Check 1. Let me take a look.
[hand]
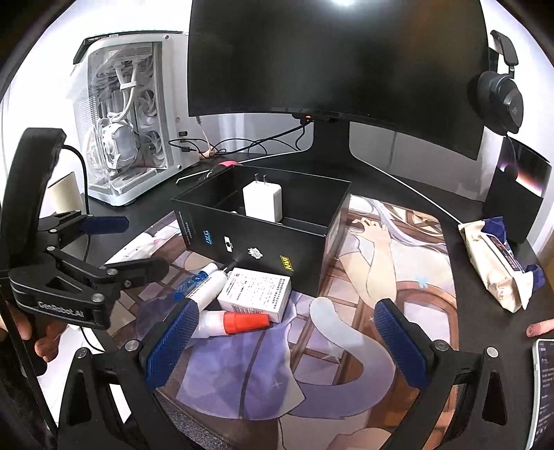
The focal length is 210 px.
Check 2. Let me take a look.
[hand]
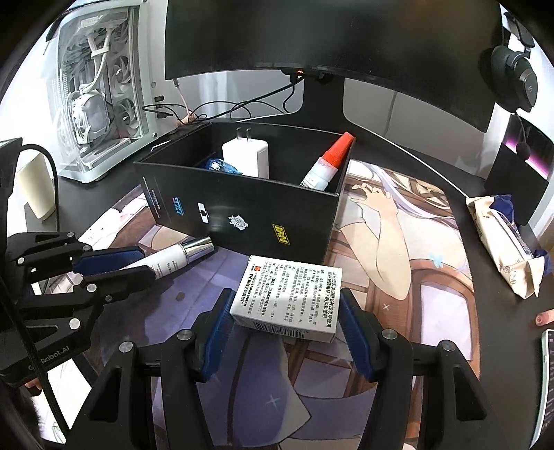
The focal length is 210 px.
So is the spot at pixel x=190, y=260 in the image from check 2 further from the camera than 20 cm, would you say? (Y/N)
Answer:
N
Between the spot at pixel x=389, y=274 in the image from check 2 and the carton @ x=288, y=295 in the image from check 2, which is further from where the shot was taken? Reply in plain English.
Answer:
Out of the carton @ x=288, y=295 in the image from check 2 and the spot at pixel x=389, y=274 in the image from check 2, the one further from the camera is the spot at pixel x=389, y=274 in the image from check 2.
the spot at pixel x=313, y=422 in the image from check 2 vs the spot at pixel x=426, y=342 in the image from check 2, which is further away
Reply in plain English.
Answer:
Of the spot at pixel x=313, y=422 in the image from check 2 and the spot at pixel x=426, y=342 in the image from check 2, the more distant from the viewpoint is the spot at pixel x=426, y=342 in the image from check 2.
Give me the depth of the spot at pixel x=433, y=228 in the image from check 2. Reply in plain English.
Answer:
The distance from the camera to the spot at pixel x=433, y=228 in the image from check 2 is 20.4 cm.
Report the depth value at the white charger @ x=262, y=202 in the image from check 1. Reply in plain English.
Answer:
The white charger @ x=262, y=202 in the image from check 1 lies at roughly 26.4 cm from the camera.
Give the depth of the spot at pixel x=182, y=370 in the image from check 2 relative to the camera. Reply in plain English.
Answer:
Looking through the camera, the spot at pixel x=182, y=370 in the image from check 2 is about 5.7 cm away.
